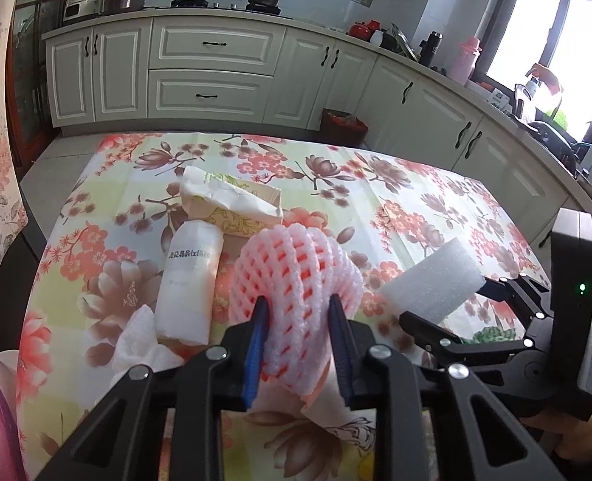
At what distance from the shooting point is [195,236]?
184 millimetres

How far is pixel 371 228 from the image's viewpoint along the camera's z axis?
0.289 meters

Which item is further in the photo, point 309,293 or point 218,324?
point 218,324

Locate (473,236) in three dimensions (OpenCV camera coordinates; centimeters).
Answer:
(28.8, -0.7, 35.5)

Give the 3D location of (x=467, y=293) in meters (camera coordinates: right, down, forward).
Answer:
(0.148, 0.046, 0.188)

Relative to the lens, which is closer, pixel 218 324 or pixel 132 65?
pixel 218 324

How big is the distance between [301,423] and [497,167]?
963 mm

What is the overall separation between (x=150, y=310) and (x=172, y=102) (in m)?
1.555

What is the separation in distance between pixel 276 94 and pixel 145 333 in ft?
5.158

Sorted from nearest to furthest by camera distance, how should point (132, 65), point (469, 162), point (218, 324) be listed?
point (218, 324), point (469, 162), point (132, 65)

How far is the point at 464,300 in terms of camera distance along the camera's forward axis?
0.613ft

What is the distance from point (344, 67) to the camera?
1.323 m

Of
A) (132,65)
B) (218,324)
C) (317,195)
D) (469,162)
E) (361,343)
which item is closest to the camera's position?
(361,343)

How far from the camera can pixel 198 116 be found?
1391 mm

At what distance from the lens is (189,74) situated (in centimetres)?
117.2

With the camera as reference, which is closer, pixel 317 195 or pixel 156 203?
pixel 156 203

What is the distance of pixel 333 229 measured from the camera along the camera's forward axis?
27.3 cm

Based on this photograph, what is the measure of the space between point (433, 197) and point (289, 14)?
1.861 meters

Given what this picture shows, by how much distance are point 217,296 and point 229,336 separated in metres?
0.106

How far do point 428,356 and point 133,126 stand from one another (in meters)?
1.796

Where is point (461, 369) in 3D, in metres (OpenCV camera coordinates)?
(0.052, 0.041, 0.063)

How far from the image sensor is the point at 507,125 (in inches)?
23.50

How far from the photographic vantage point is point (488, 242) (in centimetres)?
36.1
